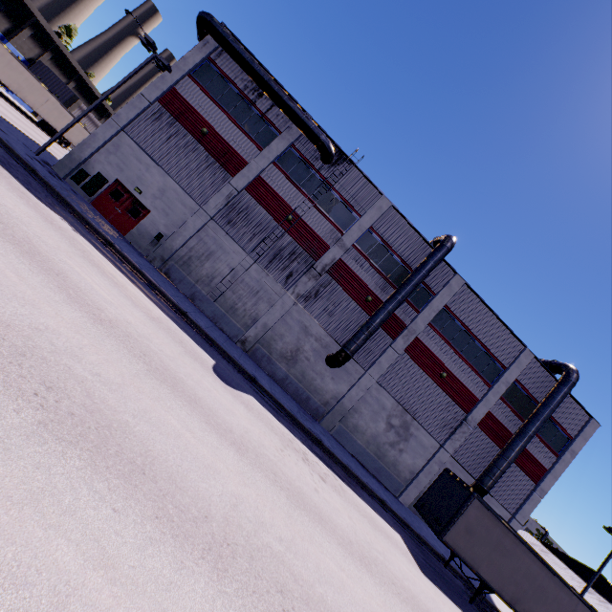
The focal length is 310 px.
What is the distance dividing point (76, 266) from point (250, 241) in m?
12.2

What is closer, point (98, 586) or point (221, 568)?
point (98, 586)

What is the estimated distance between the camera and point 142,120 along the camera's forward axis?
20.3 meters

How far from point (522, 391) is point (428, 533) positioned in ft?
41.1

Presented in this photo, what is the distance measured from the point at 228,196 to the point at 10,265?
15.5m

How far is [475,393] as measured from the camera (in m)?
23.0

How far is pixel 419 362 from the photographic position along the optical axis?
73.8 feet

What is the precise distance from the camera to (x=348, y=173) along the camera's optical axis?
72.4ft

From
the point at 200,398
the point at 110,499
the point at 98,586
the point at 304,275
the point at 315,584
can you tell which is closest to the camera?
the point at 98,586

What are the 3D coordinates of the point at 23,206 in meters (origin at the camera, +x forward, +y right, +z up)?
(10.39, -9.60, 3.39)

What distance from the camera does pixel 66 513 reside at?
11.1 feet

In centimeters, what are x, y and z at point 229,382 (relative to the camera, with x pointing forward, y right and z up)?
(1298, -322, -322)

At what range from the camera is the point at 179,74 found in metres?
20.4

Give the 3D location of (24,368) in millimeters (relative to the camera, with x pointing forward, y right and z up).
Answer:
(4617, -4249, -945)

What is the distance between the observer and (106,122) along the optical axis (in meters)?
19.8

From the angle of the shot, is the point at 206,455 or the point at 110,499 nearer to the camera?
the point at 110,499

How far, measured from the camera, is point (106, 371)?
6.29 metres

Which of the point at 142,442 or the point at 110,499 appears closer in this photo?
the point at 110,499

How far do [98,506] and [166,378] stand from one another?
475cm

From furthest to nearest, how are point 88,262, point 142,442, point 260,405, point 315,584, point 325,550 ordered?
point 260,405 → point 88,262 → point 325,550 → point 315,584 → point 142,442

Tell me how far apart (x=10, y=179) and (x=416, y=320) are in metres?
22.8

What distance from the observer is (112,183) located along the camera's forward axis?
20.0 m

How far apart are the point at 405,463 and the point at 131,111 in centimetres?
3057
